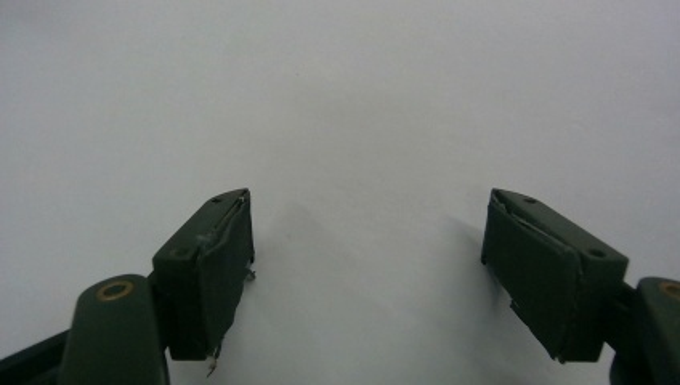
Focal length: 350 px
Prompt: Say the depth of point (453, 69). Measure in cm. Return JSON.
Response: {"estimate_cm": 15}

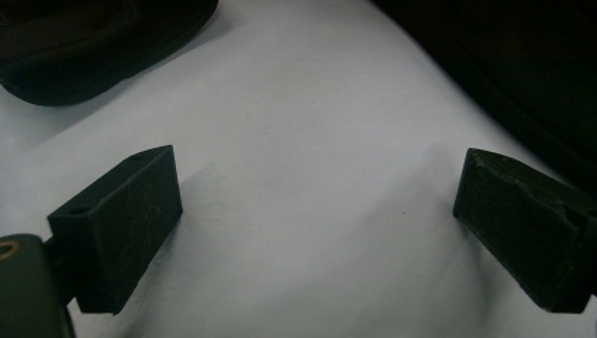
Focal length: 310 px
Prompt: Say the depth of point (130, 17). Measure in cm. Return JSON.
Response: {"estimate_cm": 11}

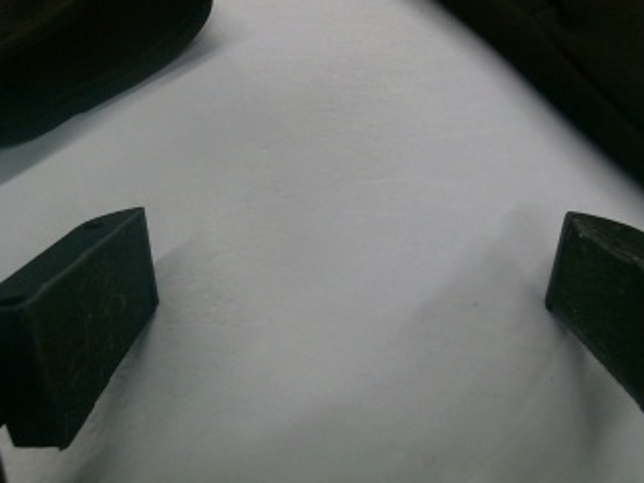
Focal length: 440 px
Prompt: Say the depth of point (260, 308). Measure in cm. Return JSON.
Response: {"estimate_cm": 10}

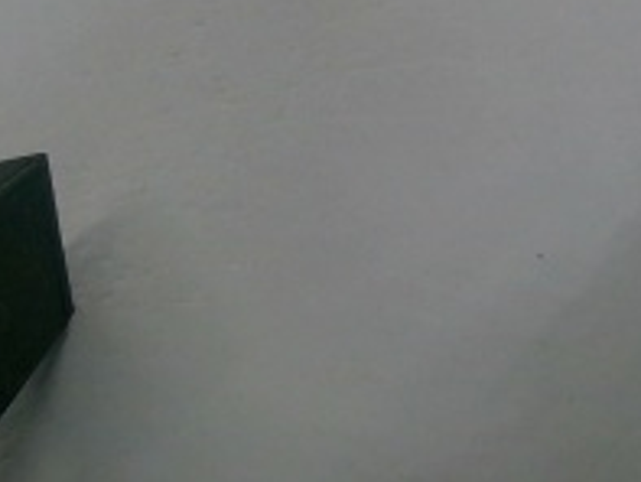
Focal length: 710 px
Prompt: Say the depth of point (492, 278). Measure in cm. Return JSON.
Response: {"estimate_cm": 10}

